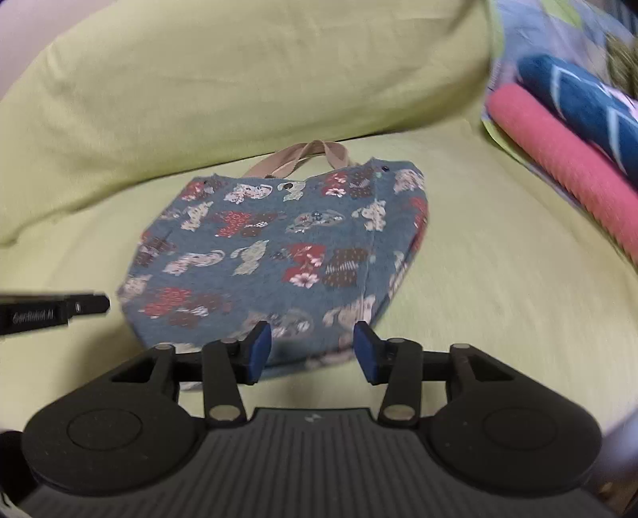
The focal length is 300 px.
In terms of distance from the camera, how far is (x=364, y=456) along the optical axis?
0.047 m

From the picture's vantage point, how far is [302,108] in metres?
0.462

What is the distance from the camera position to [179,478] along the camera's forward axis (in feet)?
0.123

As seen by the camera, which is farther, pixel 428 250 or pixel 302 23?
pixel 302 23

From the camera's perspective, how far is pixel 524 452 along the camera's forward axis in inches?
1.50

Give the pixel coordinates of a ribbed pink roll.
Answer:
(566,167)

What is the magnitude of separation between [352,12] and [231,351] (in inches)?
20.59

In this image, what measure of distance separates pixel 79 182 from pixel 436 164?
760mm

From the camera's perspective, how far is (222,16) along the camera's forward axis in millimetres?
352

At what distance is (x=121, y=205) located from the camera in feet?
1.582

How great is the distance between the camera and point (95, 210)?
0.512 meters

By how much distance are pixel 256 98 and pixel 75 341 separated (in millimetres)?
452

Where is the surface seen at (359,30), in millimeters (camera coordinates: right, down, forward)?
(67, -384, 378)

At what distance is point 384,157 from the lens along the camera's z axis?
1.353 ft

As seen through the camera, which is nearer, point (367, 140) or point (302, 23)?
point (302, 23)

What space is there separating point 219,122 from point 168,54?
173 mm

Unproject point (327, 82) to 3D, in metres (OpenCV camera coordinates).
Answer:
(0.016, -0.302, 0.432)

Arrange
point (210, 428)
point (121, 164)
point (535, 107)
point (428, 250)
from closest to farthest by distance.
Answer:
point (210, 428), point (428, 250), point (535, 107), point (121, 164)
